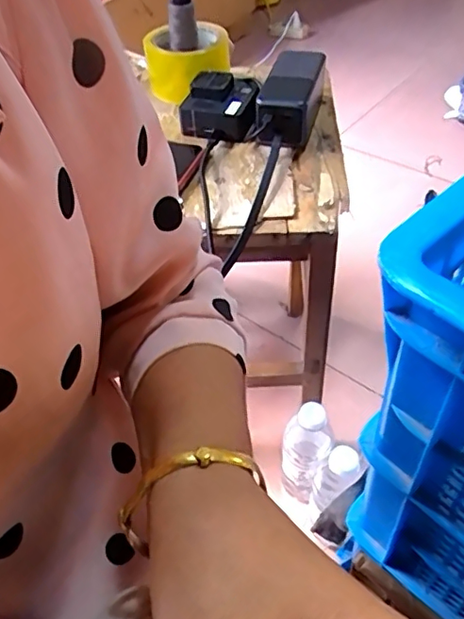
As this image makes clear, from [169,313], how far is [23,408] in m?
0.093

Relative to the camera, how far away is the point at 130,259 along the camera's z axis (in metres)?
0.267

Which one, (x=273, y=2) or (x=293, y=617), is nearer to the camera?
(x=293, y=617)

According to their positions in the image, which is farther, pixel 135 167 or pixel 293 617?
pixel 135 167

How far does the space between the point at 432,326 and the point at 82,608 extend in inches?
9.57

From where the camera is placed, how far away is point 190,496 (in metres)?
0.170

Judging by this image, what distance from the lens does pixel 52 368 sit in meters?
0.217

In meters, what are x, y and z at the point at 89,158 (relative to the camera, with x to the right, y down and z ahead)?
(-0.059, -0.062, 0.223)

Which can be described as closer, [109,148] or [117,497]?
[109,148]

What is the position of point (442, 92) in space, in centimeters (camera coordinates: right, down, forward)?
(57.5, -59.0, 149.3)

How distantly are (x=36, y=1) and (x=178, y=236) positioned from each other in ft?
0.392

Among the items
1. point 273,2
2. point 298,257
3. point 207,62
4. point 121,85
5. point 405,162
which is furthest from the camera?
point 273,2

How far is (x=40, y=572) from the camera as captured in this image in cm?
26.7

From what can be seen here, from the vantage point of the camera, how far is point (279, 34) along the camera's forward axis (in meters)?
1.831

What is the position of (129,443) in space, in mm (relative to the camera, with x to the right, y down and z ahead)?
(-65, 85, 343)

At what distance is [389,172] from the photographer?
128.8cm

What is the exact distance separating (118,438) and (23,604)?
0.345 feet

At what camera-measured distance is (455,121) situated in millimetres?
1358

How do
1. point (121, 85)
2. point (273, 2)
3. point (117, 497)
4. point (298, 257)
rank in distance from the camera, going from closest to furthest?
point (121, 85), point (117, 497), point (298, 257), point (273, 2)

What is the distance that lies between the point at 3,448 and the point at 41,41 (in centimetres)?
15.4

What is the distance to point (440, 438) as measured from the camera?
0.367 meters

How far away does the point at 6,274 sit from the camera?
0.630 ft

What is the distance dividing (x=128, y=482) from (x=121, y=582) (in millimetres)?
57
